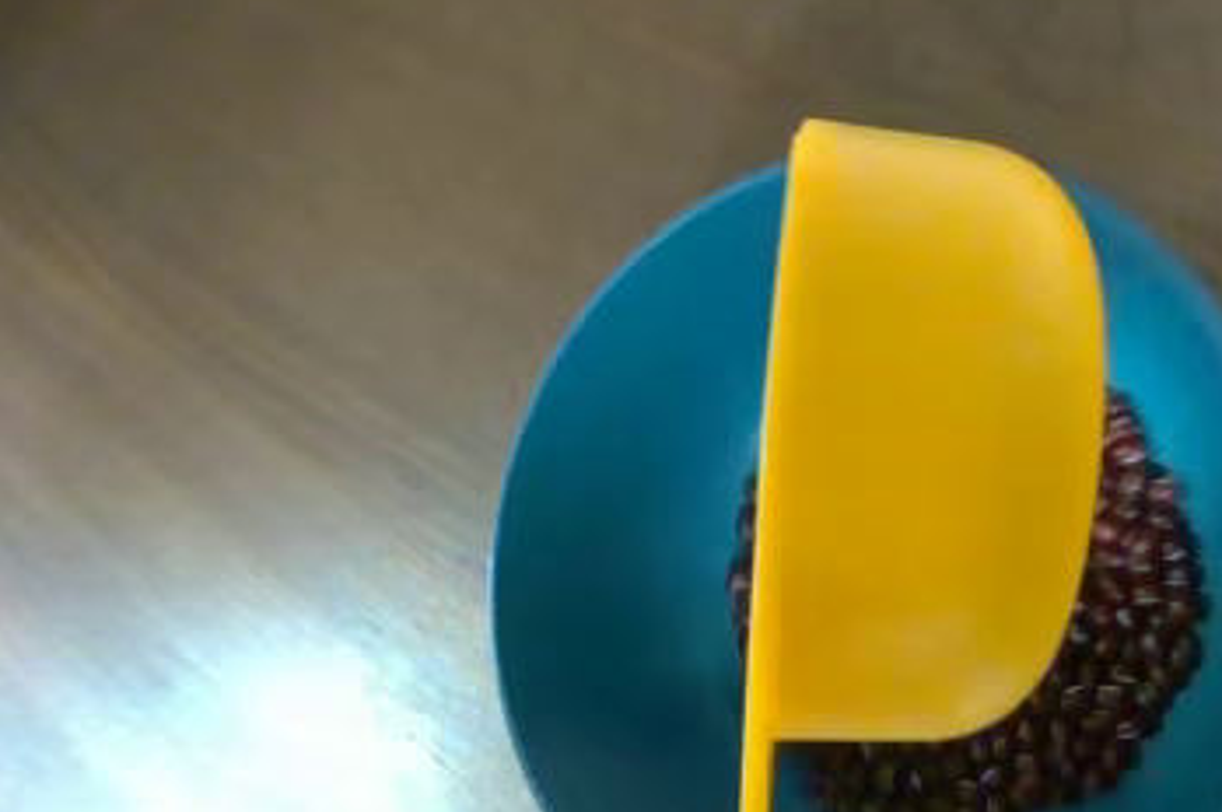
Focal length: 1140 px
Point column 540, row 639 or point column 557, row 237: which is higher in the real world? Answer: Point column 540, row 639.
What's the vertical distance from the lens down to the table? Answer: 0.303 m.
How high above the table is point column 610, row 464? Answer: 0.079 m.
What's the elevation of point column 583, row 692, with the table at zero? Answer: 0.085 m.
